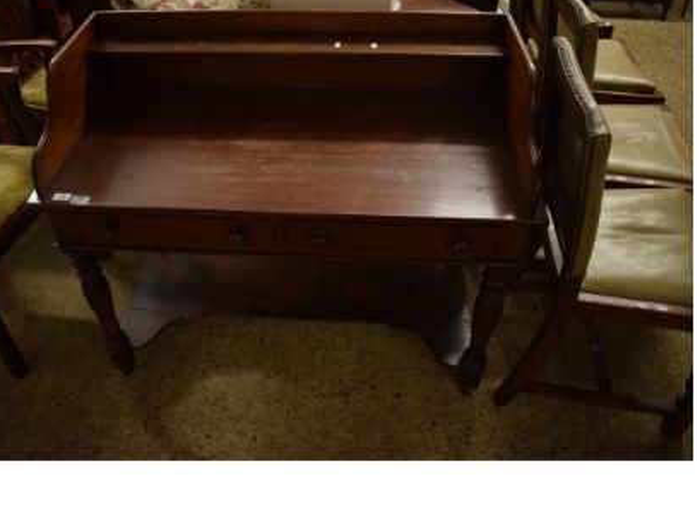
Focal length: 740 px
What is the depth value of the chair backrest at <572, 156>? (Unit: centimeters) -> 151.8 centimeters
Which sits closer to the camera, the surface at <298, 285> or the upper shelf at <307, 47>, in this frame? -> The upper shelf at <307, 47>
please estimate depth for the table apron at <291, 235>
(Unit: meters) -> 1.598 meters
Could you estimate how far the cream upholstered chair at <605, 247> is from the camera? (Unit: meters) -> 1.723 meters
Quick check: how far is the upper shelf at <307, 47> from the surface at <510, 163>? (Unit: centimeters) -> 55.1 centimeters
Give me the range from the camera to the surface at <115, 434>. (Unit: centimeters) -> 195.8 centimeters
